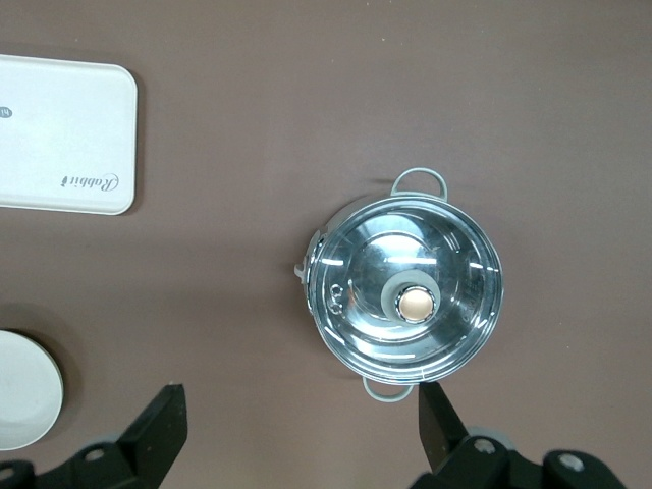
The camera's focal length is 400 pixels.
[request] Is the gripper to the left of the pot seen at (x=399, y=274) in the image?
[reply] yes
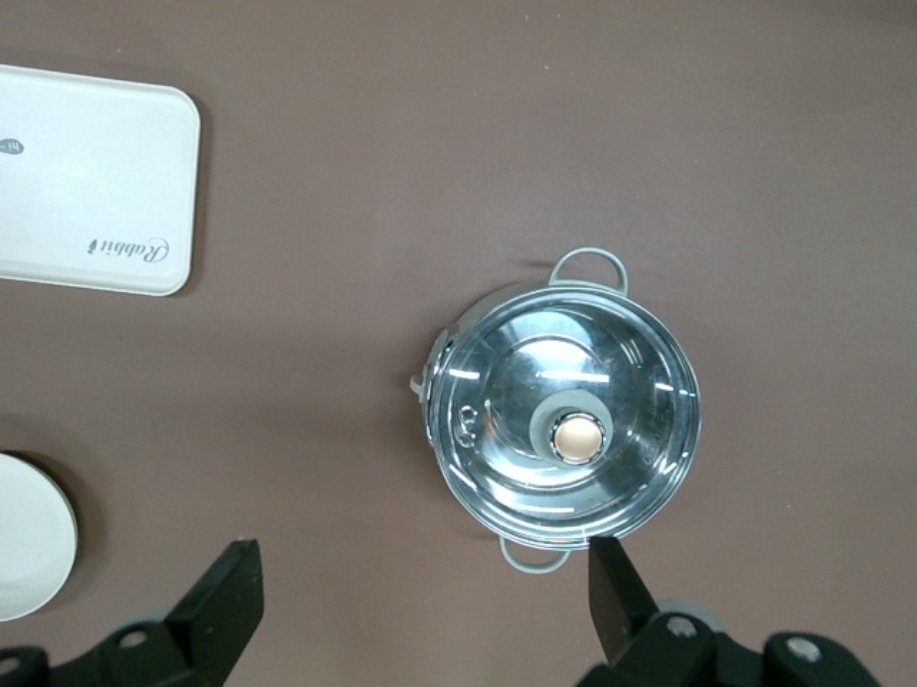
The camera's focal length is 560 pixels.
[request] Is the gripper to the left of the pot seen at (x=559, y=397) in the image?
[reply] yes
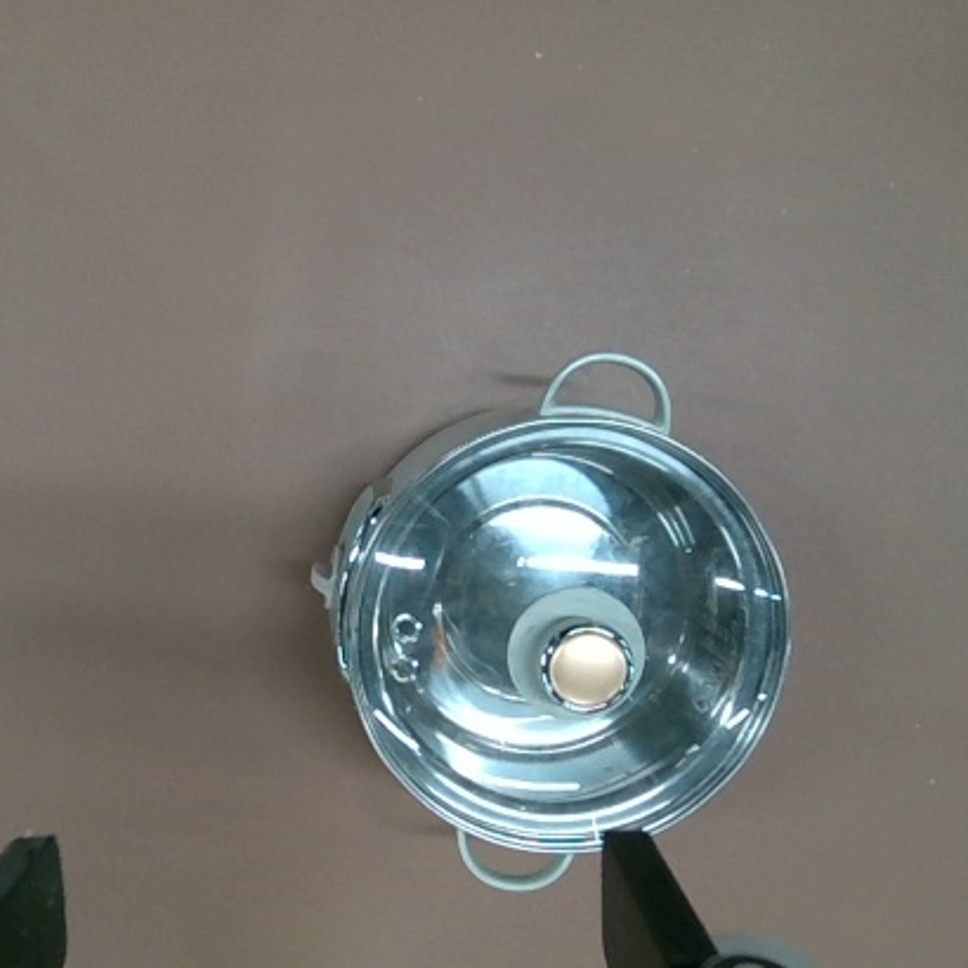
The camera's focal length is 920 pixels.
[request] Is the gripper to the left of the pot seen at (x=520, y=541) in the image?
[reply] yes
